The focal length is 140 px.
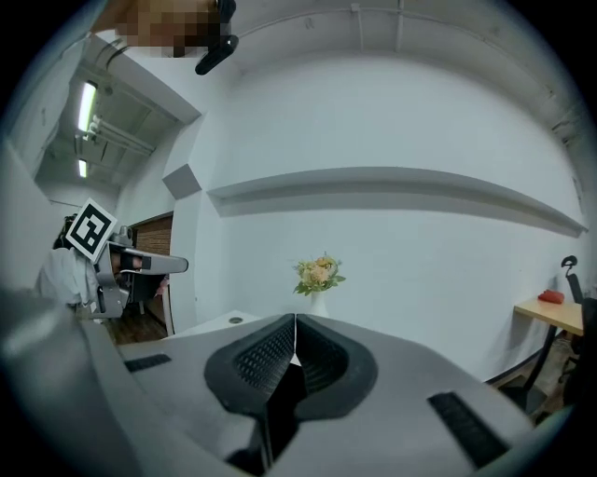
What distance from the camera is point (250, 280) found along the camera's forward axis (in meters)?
0.853

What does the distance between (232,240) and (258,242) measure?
0.219m

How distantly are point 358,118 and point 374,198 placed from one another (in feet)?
1.447

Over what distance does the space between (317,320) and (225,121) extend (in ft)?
4.736

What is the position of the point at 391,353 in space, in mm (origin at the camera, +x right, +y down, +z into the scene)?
(43, 51, 47)

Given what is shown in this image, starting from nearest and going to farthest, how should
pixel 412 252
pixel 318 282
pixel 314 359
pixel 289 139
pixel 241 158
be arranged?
pixel 314 359, pixel 318 282, pixel 412 252, pixel 289 139, pixel 241 158

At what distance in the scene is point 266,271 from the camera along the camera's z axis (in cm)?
82.1

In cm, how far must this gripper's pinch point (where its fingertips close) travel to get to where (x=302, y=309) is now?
70.7

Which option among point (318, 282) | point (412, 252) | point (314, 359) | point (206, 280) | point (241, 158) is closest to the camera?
point (314, 359)

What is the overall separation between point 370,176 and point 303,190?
14.52 inches

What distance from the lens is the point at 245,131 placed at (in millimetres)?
781

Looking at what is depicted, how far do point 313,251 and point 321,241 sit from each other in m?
0.063

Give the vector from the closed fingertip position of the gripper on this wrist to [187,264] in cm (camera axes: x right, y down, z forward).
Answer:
(-18.0, -1.6, 9.5)

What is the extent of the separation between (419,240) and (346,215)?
39.6 cm

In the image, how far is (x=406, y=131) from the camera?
0.488 m

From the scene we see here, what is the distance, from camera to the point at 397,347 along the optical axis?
0.164ft

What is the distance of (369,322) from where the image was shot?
0.618 metres

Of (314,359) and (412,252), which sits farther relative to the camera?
(412,252)

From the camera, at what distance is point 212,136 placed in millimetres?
807

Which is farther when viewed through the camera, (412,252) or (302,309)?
(302,309)

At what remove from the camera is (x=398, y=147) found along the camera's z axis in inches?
19.67

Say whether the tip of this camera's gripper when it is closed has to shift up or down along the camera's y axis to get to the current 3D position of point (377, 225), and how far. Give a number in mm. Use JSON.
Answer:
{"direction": "up", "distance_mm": 134}

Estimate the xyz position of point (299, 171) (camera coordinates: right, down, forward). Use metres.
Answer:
(0.010, -0.339, 0.636)

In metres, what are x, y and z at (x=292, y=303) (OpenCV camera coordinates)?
(-0.031, 0.345, 0.757)

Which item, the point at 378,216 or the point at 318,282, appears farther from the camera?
the point at 378,216

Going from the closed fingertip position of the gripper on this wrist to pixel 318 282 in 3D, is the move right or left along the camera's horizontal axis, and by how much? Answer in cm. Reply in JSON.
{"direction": "right", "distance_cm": 7.0}

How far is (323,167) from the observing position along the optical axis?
23.66 inches
